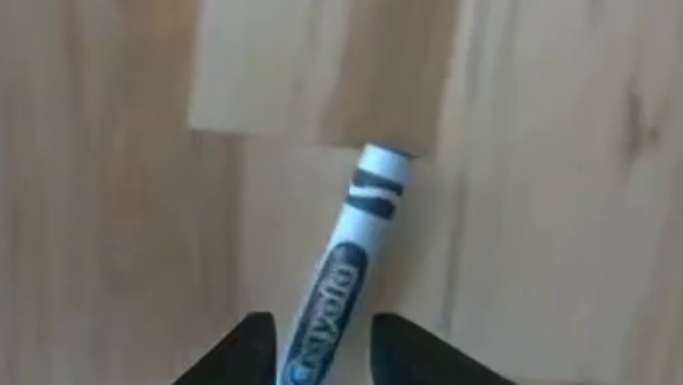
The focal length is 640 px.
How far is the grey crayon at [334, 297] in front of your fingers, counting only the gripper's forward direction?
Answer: About 6 millimeters.
